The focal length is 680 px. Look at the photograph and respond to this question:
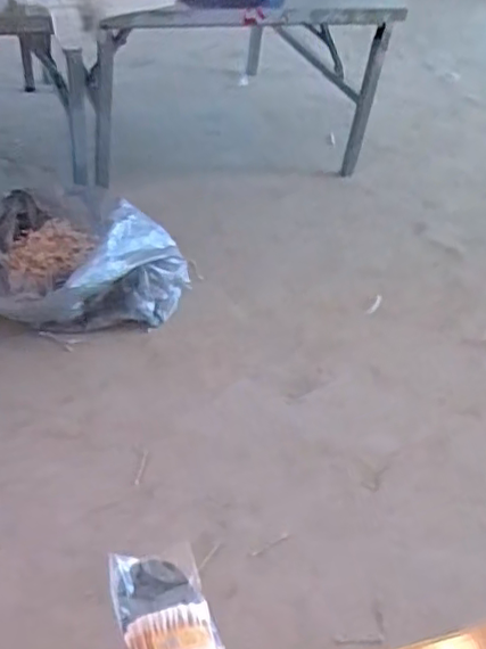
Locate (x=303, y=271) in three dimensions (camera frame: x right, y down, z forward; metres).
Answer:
(0.142, -0.123, 1.620)

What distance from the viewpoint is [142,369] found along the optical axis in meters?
1.337

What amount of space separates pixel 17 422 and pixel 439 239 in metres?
1.149

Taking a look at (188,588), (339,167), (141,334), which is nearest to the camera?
(188,588)

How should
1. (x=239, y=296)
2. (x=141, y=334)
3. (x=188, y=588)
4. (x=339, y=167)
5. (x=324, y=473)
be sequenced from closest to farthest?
(x=188, y=588) → (x=324, y=473) → (x=141, y=334) → (x=239, y=296) → (x=339, y=167)

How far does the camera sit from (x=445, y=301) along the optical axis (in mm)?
1587

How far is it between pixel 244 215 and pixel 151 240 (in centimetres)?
38.8

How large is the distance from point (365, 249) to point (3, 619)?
3.904 ft

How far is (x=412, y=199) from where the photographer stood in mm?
1914

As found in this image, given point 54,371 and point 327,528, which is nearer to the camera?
point 327,528

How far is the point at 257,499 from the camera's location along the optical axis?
112.5cm

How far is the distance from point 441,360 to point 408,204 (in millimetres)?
620

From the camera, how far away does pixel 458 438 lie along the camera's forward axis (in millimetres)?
1280

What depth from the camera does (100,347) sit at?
1.362 m

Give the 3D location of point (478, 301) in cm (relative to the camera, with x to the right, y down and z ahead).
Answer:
(54.4, -5.1, 159.1)

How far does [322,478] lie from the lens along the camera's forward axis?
117.9cm

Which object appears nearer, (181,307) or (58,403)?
(58,403)

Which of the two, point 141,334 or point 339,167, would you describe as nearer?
point 141,334

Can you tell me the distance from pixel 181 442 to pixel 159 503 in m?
0.134

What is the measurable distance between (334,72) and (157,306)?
936mm

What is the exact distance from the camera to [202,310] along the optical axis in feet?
4.812

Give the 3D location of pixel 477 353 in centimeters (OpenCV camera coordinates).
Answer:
(49.6, 6.4, 144.9)

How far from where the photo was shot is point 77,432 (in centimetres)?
119.8
